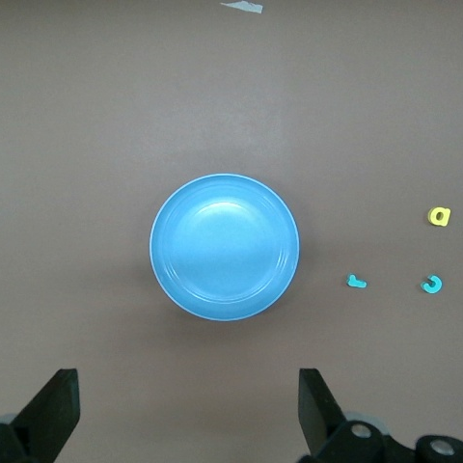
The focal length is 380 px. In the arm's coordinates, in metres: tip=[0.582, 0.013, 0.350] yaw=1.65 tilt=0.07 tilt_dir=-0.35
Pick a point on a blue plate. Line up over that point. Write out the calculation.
Blue plate: at (224, 235)
Spot straight below the gripper: (213, 242)
Gap right in the image ≈ 0.016 m
Gap up in the image ≈ 0.008 m
Image right, in the arm's axes = (cos(yaw), sin(yaw)) = (cos(1.65), sin(1.65)) = (-0.079, 0.997)
Image up, in the arm's axes = (-sin(yaw), cos(yaw)) = (-0.997, -0.079)
Move = gap right × image right + gap up × image up = 0.016 × (-0.079, 0.997) + 0.008 × (-0.997, -0.079) = (-0.009, 0.015) m
Target = tip + move = (0.582, 0.013) + (-0.009, 0.015) = (0.573, 0.028) m
Length of the move = √((-0.009)² + 0.015²) = 0.017 m
Already lined up (within 0.02 m)? 0.017 < 0.02, so yes
